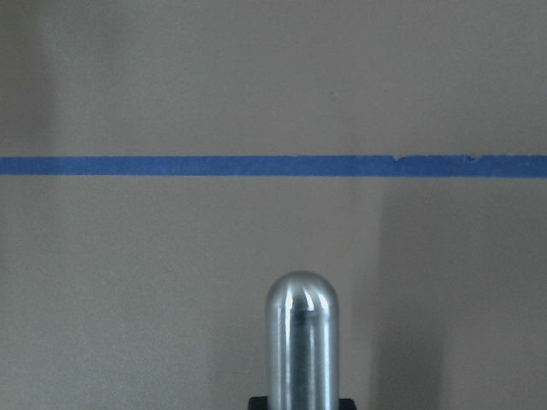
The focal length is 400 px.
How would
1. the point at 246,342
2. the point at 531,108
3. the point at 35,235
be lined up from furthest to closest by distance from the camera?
1. the point at 35,235
2. the point at 246,342
3. the point at 531,108

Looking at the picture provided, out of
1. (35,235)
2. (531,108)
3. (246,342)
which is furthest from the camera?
(35,235)

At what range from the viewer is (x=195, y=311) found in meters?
0.206

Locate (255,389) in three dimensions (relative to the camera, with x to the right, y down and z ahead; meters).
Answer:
(-0.009, 0.093, 0.201)

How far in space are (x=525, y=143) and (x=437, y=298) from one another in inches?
3.08

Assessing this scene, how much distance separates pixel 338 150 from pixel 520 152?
0.078 metres

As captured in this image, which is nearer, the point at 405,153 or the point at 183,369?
the point at 405,153

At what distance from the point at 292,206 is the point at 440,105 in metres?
0.081

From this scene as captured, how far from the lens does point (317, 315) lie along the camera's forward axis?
0.138 metres

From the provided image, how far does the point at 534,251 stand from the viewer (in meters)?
0.173

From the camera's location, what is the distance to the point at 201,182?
20.1 cm

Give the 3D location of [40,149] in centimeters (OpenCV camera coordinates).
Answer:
(-12.8, -3.2, 21.8)

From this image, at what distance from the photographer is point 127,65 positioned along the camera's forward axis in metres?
0.206

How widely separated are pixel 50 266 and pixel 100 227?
3.9 centimetres

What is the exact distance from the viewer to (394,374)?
18.7 cm

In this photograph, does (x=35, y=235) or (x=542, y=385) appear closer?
(x=542, y=385)

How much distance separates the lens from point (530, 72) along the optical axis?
0.556 feet

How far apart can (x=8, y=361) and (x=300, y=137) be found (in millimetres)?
212

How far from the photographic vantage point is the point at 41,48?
215mm

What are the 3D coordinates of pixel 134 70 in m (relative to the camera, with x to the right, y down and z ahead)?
(-0.072, -0.071, 0.205)

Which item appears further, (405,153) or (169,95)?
(169,95)

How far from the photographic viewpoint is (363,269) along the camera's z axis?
187mm
